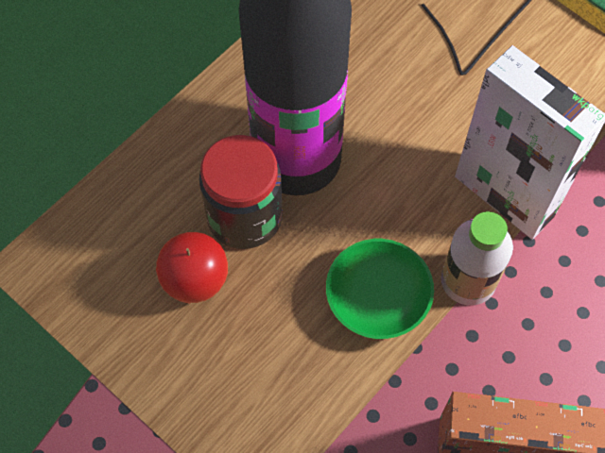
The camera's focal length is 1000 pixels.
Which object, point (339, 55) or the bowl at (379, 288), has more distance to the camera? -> the bowl at (379, 288)
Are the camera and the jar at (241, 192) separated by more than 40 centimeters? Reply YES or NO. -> YES
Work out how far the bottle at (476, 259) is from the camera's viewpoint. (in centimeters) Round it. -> ~84 centimeters
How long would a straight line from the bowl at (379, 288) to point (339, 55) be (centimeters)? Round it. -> ~24 centimeters
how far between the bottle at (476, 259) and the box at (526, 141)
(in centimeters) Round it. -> ~11 centimeters
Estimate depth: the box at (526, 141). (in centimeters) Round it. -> ~83 centimeters
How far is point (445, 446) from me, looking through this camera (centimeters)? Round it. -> ~81 centimeters
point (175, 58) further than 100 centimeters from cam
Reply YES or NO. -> YES
